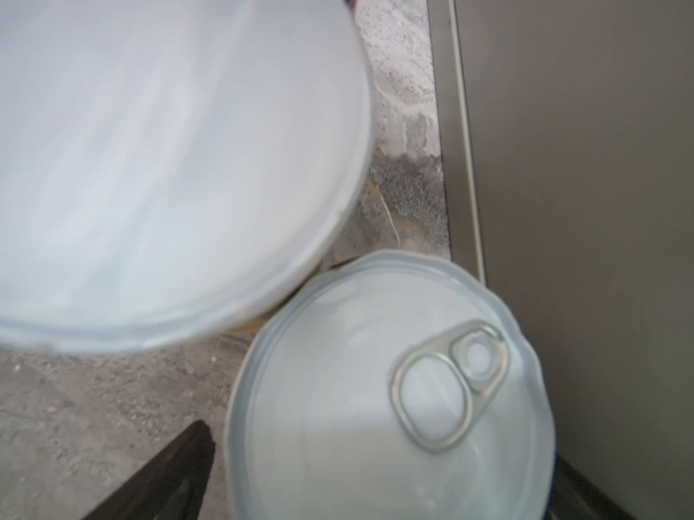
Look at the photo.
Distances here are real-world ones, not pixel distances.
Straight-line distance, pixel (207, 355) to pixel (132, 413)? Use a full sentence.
The actual distance between pixel (207, 355) and pixel (132, 413) is close to 3.1 cm.
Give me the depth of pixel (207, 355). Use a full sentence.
The distance from the camera to pixel (207, 355) is 11.6 cm.
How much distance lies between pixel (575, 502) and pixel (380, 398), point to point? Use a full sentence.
From pixel (575, 502) to pixel (380, 398) it is 4.6 cm.
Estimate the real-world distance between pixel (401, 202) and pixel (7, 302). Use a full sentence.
The straight-line distance between pixel (401, 202) and pixel (7, 302) is 13.0 cm.
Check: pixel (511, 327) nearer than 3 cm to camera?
no
